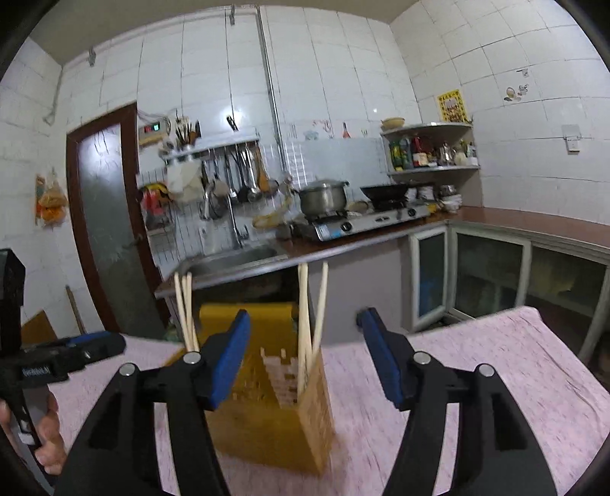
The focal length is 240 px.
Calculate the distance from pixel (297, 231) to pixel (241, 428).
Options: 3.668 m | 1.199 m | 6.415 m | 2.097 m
1.199 m

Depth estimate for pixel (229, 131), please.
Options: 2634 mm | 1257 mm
1257 mm

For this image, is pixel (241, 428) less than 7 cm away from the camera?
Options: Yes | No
No

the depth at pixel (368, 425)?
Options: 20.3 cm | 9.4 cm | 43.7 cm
20.3 cm

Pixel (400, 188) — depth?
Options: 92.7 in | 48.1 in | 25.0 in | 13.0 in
48.1 in

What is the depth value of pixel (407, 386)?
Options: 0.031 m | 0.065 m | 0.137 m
0.065 m

